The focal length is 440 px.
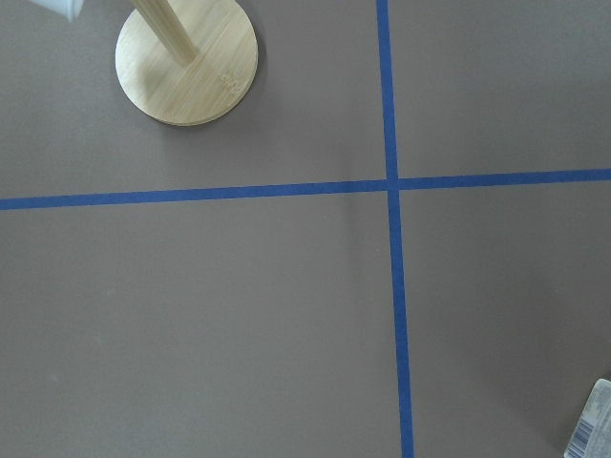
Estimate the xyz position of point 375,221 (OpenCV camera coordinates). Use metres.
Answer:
(0.059, -0.008, 0.378)

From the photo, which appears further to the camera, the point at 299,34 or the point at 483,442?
the point at 299,34

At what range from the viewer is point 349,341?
37.2cm

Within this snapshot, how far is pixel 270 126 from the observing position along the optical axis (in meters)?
0.389

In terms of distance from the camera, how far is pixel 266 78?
0.393 m

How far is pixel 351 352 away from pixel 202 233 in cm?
16.3

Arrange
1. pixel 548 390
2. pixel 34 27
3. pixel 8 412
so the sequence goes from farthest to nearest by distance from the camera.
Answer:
pixel 34 27 > pixel 8 412 > pixel 548 390

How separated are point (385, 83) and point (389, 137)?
0.159 ft

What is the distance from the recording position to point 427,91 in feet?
1.258

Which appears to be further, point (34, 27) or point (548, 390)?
point (34, 27)

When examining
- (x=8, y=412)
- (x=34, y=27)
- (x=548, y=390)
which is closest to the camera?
(x=548, y=390)

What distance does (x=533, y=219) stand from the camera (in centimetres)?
37.0

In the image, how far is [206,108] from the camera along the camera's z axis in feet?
1.252

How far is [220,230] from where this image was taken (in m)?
0.386

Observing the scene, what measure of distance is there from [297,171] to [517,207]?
7.41 inches

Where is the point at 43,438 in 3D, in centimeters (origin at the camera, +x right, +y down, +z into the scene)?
(-22.7, 17.9, 38.2)

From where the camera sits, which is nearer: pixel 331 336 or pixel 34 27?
pixel 331 336

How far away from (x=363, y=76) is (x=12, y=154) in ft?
1.060

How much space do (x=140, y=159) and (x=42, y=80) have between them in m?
0.121

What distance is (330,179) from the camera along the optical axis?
38.3 cm

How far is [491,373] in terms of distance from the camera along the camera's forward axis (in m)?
0.364

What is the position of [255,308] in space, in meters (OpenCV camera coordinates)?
(-0.043, 0.066, 0.379)

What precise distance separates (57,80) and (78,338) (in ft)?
0.766
